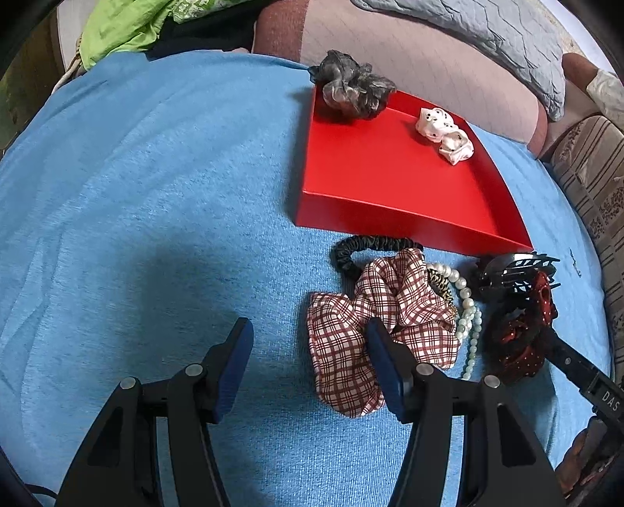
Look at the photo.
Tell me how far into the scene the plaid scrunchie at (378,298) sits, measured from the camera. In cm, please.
I'd say 12.0 cm.
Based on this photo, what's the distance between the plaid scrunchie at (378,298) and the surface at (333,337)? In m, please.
0.031 m or so.
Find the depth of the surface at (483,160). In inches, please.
Estimated at 9.3 in.
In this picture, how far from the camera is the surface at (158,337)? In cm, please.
About 11.4 cm.
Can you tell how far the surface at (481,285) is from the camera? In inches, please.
Estimated at 6.0 in.
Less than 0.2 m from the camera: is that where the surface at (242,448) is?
Yes
